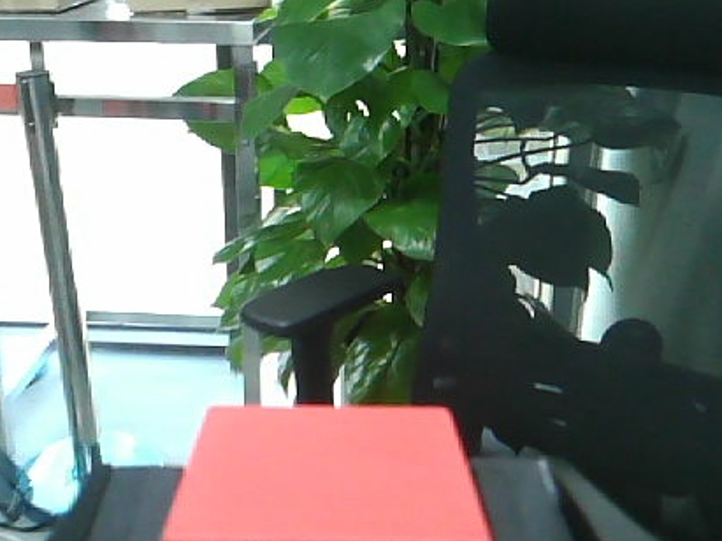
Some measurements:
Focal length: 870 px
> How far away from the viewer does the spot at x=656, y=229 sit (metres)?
1.04 meters
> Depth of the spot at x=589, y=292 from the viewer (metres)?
1.09 meters
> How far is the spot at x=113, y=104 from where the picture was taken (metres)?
1.59 meters
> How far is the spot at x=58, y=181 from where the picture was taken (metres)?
1.60 meters
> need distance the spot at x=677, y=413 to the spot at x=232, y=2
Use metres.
1.05 meters
